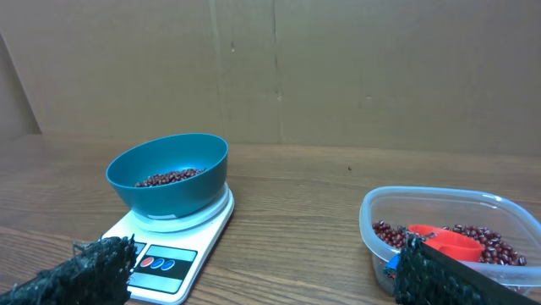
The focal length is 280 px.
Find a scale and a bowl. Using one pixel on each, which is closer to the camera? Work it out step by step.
Scale: pixel (175, 241), depth ≈ 34.3 cm
Bowl: pixel (190, 151), depth ≈ 46.2 cm
Depths: 34.3 < 46.2
Closer: scale
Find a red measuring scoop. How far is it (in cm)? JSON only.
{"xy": [457, 246], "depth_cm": 26.6}
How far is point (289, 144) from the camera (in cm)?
65.0
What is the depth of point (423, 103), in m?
0.533
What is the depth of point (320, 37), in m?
0.541
